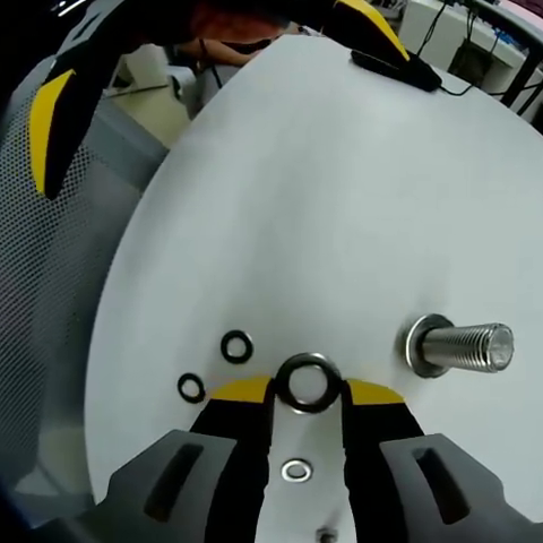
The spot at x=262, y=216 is zero millimetres above the table.
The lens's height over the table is one hundred thirty-two millimetres.
